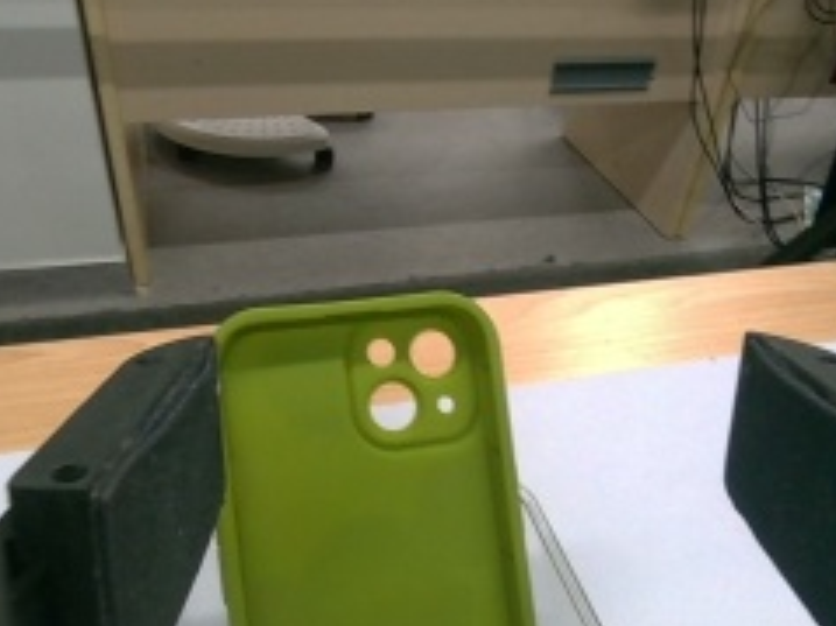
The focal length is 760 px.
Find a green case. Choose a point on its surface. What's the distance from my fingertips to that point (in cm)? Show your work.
Where the fingertips would meet: pixel (461, 387), depth: about 11.4 cm
Green case: pixel (372, 526), depth: about 19.4 cm
Ahead = object depth - fingertip depth = 19.4 - 11.4 = 8.0 cm
Right of the fingertips: about -1.6 cm
Down from the fingertips: about 4.1 cm
Distance = sqrt(ahead^2 + right^2 + down^2) = sqrt(8.0^2 + (-1.6)^2 + 4.1^2) = 9.1 cm
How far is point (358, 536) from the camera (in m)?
0.19
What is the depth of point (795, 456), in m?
0.09
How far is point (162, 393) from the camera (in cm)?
8.2
